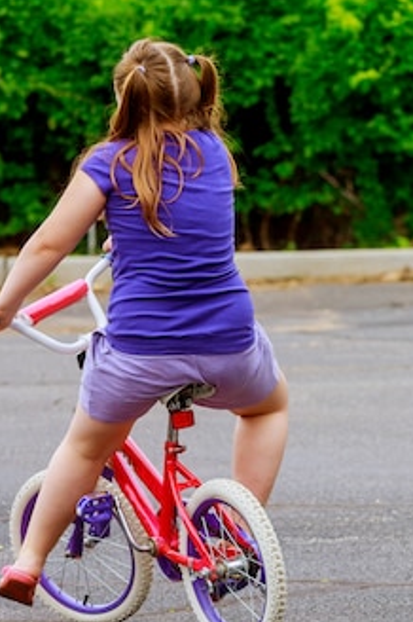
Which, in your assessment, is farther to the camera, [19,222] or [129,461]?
[19,222]

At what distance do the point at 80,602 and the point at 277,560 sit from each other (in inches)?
55.1

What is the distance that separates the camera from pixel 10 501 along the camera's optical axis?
1278 cm

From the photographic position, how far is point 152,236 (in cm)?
880

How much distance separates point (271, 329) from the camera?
2200 cm

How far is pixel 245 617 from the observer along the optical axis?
9.20m

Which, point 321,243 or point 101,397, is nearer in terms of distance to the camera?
point 101,397

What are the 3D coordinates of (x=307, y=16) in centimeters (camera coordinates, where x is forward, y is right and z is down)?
(2715, 80, -232)

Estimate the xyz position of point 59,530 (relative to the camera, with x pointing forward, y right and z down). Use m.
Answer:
(9.40, -0.40, 0.60)

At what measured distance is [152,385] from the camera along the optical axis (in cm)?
883

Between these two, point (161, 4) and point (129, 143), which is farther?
point (161, 4)

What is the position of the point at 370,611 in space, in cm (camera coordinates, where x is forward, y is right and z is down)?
(983, 47, 85)

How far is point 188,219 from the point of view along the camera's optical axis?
8835 mm

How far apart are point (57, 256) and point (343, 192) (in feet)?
62.2

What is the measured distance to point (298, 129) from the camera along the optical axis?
2739 cm

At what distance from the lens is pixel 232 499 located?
8819 millimetres

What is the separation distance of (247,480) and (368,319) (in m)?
13.3

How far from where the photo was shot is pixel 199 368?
8.86 m

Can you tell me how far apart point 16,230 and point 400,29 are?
11.6 ft

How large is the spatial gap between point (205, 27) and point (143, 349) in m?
18.3

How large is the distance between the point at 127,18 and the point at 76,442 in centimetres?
1814
